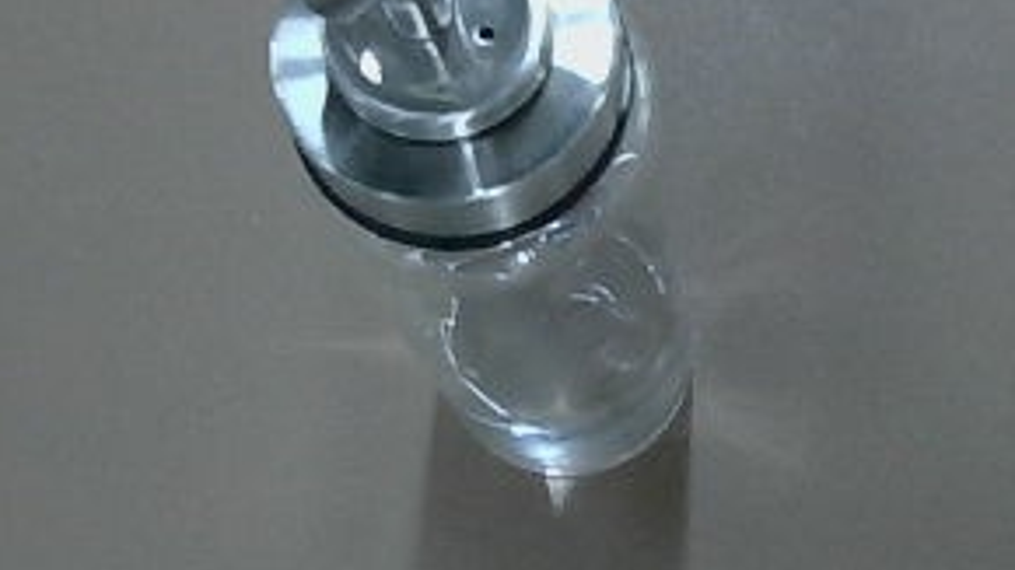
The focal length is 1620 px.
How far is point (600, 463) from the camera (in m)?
0.37
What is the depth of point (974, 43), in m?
0.41
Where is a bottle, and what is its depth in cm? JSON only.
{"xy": [460, 82], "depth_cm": 22.5}
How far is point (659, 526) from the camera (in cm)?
37.5
